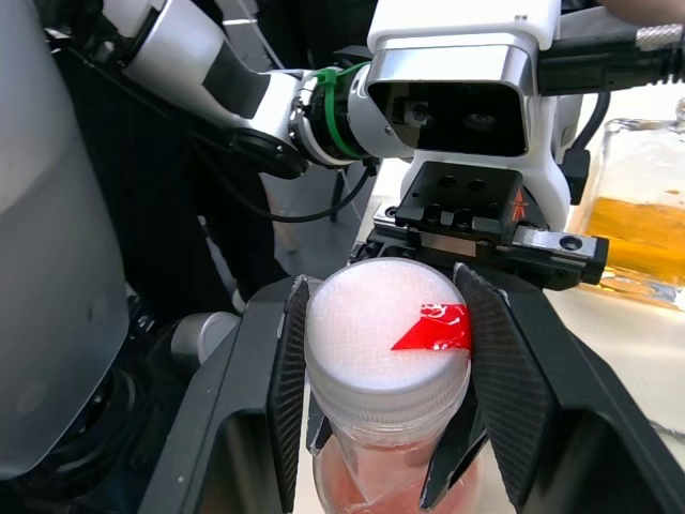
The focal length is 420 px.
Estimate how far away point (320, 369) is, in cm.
8.6
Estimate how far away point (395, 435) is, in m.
0.087
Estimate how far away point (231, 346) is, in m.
0.068
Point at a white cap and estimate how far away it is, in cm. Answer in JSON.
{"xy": [375, 390], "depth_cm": 7.9}
